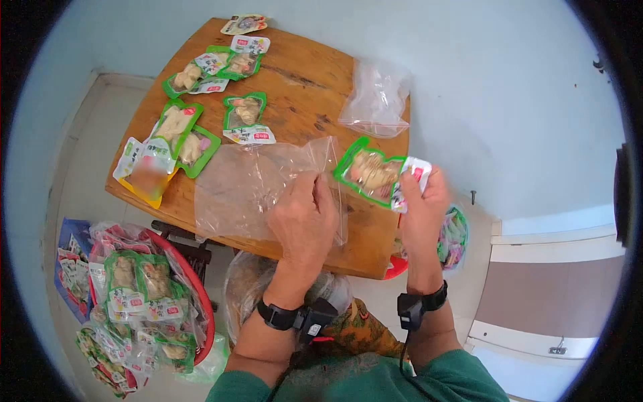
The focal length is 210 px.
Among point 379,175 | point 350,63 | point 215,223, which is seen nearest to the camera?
point 379,175

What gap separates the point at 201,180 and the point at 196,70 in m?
0.219

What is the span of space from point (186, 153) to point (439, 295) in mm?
465

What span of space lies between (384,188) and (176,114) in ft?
1.184

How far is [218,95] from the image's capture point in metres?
0.303

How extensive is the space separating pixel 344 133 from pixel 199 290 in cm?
43.1

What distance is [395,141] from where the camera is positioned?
42.0cm

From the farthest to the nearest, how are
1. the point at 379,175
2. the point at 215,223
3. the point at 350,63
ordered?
the point at 350,63, the point at 215,223, the point at 379,175

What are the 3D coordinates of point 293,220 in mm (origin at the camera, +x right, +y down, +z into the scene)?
(-26, 27, 227)

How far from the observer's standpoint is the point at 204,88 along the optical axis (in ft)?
0.969

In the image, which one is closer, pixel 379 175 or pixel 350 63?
pixel 379 175

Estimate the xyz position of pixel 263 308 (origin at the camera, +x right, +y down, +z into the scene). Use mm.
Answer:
(-75, 156, 250)

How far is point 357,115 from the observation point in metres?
0.380

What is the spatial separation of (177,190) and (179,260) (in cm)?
15.5

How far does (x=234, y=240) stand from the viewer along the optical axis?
11.53 inches

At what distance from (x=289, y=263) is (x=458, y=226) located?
1010 millimetres

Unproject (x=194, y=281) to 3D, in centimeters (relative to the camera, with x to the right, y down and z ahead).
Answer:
(-25.0, 17.4, 33.9)

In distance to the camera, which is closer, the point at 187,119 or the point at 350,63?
the point at 187,119

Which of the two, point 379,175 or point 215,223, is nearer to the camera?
point 379,175

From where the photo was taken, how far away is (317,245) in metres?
0.237

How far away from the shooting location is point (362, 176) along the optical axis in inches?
10.81

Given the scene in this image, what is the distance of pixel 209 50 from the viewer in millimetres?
304

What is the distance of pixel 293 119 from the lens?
1.165ft
